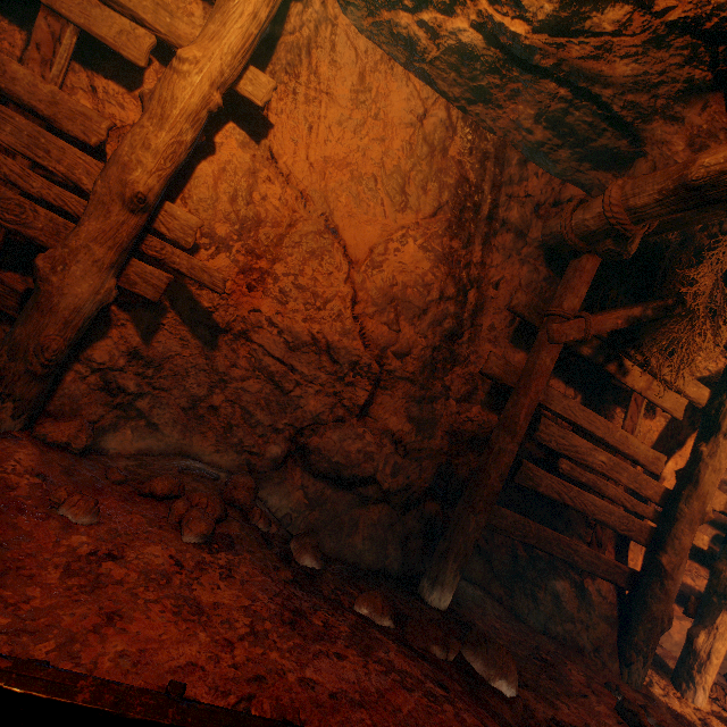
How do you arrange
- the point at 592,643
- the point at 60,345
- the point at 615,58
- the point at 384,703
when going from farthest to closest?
the point at 592,643, the point at 615,58, the point at 60,345, the point at 384,703

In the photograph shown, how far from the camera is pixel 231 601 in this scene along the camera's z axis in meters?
2.02

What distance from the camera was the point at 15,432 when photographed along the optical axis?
2.37 meters

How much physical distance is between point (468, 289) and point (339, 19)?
2852 millimetres

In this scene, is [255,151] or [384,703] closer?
[384,703]

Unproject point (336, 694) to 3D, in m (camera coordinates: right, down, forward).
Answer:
(-0.12, 1.47, 1.62)

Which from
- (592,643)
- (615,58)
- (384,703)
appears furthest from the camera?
(592,643)

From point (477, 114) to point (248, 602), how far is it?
4679 mm

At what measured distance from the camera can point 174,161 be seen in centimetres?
259

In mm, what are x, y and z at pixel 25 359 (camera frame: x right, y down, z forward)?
(-2168, -26, 2332)

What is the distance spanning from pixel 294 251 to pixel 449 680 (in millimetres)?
3426

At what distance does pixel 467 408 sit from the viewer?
3.95 meters

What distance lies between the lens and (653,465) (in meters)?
4.18

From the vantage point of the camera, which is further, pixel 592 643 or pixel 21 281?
pixel 592 643

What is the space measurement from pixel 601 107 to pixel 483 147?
1.10 m

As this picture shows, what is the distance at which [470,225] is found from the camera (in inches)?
155

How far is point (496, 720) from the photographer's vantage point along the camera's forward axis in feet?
7.04

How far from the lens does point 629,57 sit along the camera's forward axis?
2648mm

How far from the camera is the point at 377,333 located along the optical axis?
11.8ft

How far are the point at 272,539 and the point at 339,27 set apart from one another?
4.72 meters

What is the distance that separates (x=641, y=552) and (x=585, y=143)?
509cm

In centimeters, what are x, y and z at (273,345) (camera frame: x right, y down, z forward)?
(-88, -17, 353)
